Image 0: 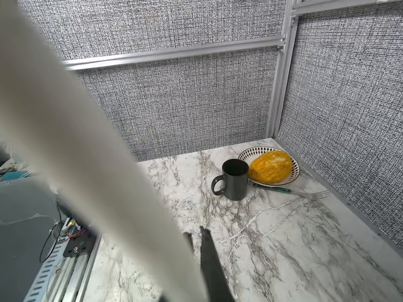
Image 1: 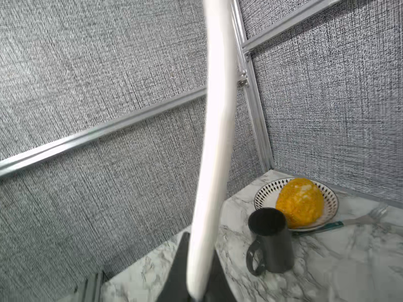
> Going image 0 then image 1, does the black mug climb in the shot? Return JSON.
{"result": "no"}
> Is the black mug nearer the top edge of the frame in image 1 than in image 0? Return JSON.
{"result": "no"}
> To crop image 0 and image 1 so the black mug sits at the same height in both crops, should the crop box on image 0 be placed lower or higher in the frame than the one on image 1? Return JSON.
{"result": "higher"}
